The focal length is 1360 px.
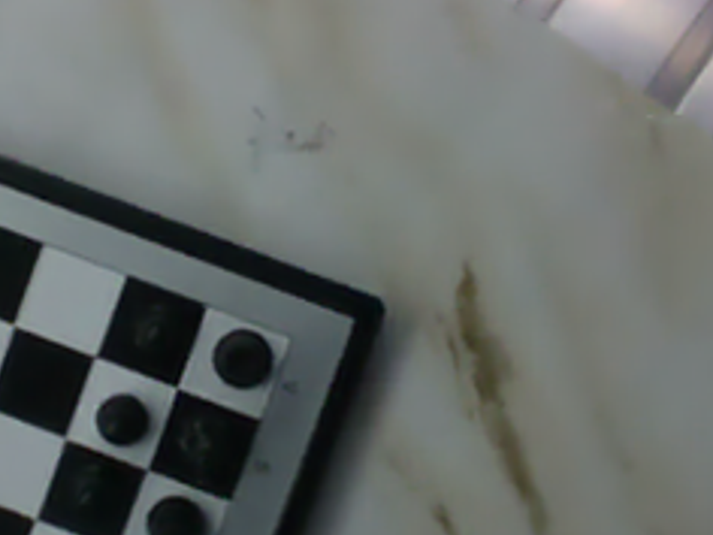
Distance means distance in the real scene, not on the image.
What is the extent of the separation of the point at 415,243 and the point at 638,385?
69mm

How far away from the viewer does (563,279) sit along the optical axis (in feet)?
1.216

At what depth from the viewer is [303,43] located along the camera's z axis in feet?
1.191

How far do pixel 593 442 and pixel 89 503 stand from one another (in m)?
0.133

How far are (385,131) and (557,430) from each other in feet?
0.297

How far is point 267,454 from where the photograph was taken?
13.66 inches

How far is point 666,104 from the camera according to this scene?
376 millimetres

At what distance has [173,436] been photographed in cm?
34.3

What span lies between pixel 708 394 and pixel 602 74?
0.288 feet

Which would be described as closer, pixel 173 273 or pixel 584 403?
pixel 173 273

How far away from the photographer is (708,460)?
0.375m

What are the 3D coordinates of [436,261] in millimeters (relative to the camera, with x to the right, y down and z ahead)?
(21, -2, 367)

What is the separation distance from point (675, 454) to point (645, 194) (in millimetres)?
68

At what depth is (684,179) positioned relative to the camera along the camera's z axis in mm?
374

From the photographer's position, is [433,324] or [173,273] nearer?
[173,273]

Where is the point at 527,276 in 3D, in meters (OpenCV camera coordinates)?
(0.044, 0.003, 0.370)

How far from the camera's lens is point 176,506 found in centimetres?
34.0

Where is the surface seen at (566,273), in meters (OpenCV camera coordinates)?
(0.054, 0.002, 0.371)

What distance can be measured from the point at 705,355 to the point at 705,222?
35mm

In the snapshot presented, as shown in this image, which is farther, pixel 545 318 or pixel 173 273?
pixel 545 318

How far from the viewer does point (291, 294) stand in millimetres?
348
